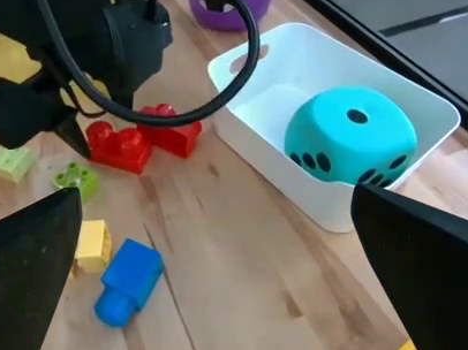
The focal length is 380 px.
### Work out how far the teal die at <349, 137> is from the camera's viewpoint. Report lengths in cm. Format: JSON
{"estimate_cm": 29.1}

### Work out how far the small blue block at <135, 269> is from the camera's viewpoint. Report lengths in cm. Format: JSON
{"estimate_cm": 28.1}

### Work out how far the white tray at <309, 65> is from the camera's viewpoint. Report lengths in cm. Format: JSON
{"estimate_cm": 43.4}

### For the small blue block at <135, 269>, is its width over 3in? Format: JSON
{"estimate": false}

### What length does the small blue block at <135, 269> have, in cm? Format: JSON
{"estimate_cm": 6.0}

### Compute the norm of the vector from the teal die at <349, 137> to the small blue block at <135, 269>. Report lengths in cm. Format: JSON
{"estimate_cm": 19.3}

